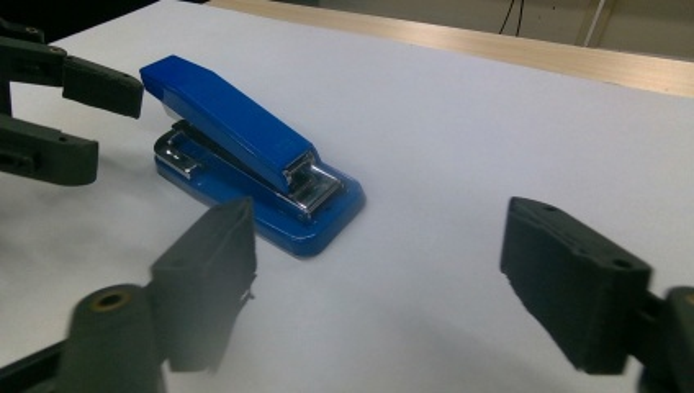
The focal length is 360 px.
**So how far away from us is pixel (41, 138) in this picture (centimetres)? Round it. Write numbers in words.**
Fourteen centimetres

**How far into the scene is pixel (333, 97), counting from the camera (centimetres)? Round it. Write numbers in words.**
Twenty-six centimetres

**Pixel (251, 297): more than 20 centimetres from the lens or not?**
No

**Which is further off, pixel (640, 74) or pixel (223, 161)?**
Pixel (640, 74)

